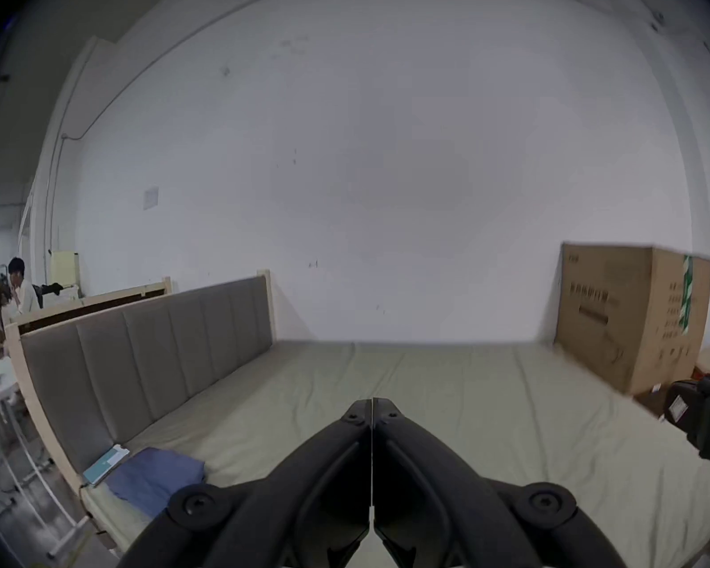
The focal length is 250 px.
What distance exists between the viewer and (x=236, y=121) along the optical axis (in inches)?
49.28

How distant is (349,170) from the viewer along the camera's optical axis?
3.781 feet

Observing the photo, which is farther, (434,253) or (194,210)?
(194,210)

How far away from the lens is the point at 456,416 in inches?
22.80

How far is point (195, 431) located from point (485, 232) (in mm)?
1329

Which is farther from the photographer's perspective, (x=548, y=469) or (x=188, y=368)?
(x=188, y=368)

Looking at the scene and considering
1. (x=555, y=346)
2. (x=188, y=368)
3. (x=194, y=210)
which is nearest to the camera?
(x=188, y=368)

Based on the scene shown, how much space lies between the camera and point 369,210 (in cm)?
115.8

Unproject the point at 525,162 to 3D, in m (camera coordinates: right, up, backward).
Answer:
(0.812, 0.606, -0.949)

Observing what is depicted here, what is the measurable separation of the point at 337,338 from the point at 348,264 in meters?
0.38

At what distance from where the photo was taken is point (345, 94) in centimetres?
109.5

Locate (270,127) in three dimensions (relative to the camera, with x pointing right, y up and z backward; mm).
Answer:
(-481, 883, -1208)

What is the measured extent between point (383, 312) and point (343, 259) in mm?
318

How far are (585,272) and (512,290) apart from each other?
14.50 inches

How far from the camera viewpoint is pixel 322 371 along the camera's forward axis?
0.92 m

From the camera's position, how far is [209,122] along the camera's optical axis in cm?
129.5

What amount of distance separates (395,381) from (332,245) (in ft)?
2.32

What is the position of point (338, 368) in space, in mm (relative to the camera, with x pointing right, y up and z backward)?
(-66, -324, -938)

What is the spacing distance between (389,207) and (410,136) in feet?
1.22

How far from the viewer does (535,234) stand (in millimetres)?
992

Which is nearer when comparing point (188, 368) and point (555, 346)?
point (188, 368)

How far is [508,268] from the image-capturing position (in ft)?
3.43

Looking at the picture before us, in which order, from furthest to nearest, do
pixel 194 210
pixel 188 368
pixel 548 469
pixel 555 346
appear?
pixel 194 210 > pixel 555 346 > pixel 188 368 > pixel 548 469
